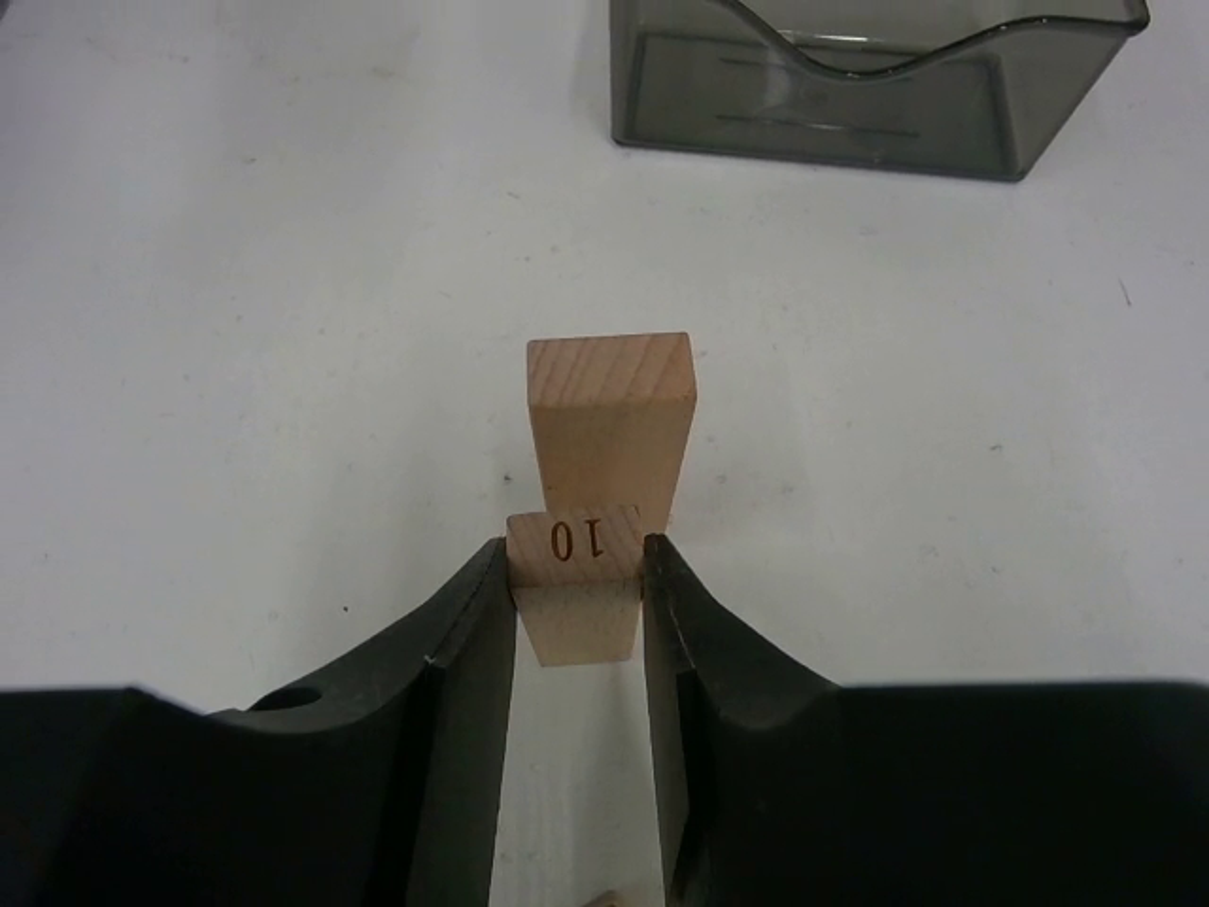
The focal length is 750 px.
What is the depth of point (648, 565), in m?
0.127
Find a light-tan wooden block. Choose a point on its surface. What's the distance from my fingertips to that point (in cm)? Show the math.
Where the fingertips would meet: pixel (582, 555), depth ≈ 14.9 cm
Light-tan wooden block: pixel (611, 397), depth ≈ 12.9 cm
Ahead = object depth - fingertip depth = 12.9 - 14.9 = -2.0 cm
Right of the fingertips ≈ 0.6 cm
Down from the fingertips ≈ -3.0 cm
Straight-line distance = sqrt(ahead^2 + right^2 + down^2) = sqrt((-2.0)^2 + 0.6^2 + (-3.0)^2) = 3.7 cm
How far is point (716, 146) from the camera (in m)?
0.272
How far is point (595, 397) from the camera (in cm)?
12.9
